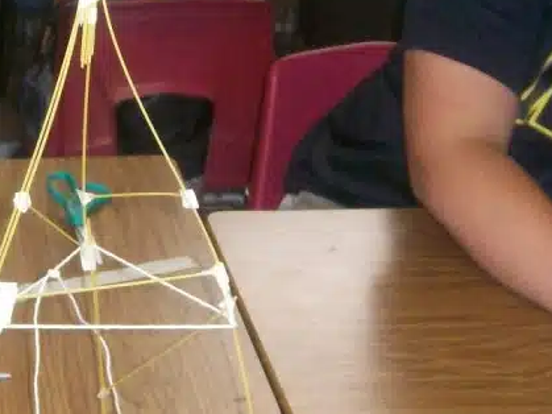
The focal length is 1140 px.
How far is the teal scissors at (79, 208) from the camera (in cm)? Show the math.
Edge pixels: (48, 174), (93, 214)
Actual size parallel to the image plane ≈ 6.3 cm
Size in the image = √((93 - 48)² + (214 - 174)²) = 60 px
Depth = focal length × actual size / size in the image = 1140 × 6.3 / 60 = 119.7 cm
